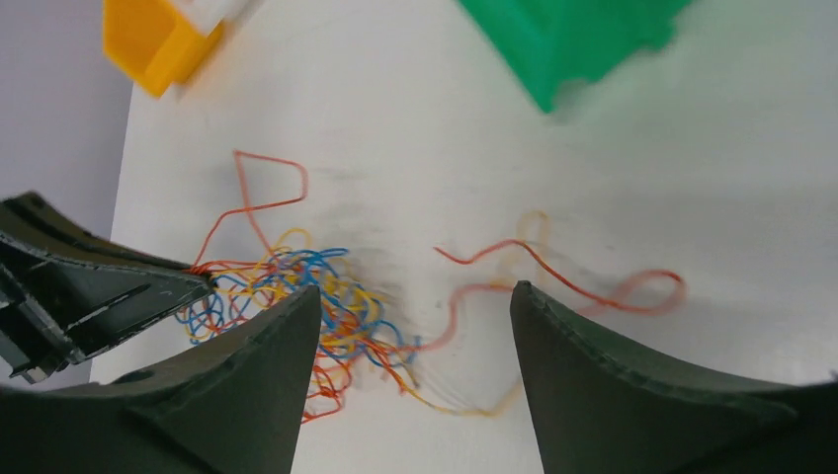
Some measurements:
From the fingertips, the distance to the green plastic bin near column 562, row 39 comes to 113 mm.
